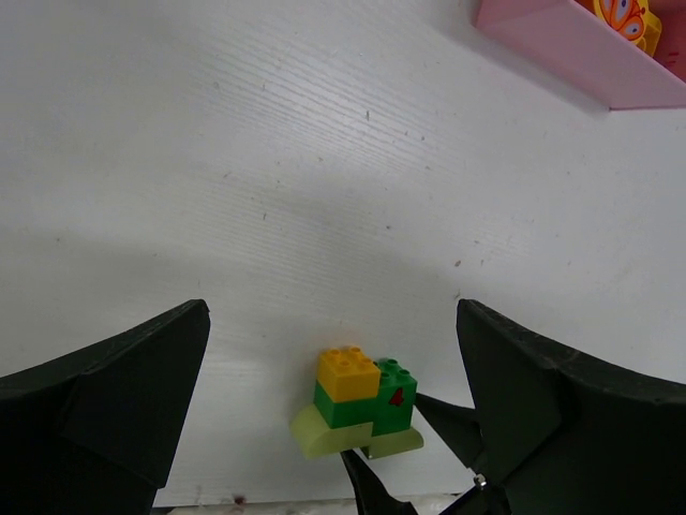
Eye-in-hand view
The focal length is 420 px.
[request] Which of these is nearer to the robot's fingertips: the yellow brick at pixel (348, 376) or the pink tray at pixel (555, 32)?
[reply] The yellow brick
[request] fingers to the dark green brick at pixel (354, 412) how far
In mm, please.
[reply] Around 148 mm
